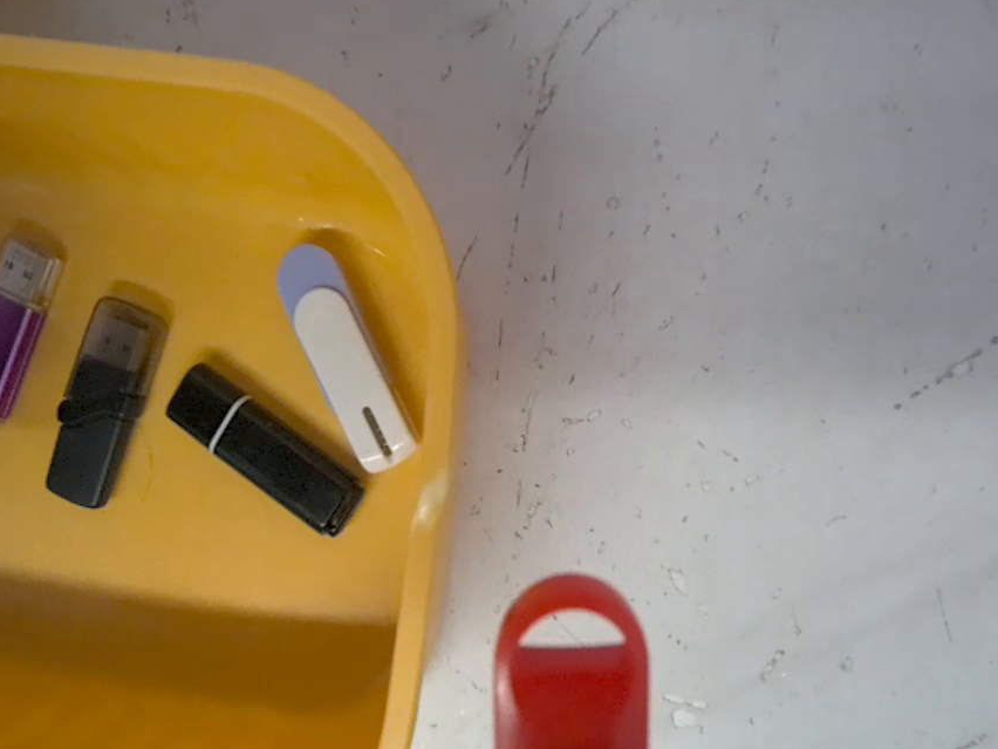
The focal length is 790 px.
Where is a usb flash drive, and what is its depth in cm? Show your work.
Location: (103, 397)
Endpoints: (66, 500), (137, 307)
Size in pixels = √((137 - 66)² + (500 - 307)²) = 206 px
Physical size ≈ 5.5 cm
Depth = focal length × physical size / size in pixels = 790 × 5.5 / 206 = 21.1 cm
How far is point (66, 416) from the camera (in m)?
0.220
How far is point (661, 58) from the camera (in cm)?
21.1
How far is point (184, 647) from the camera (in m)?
0.230
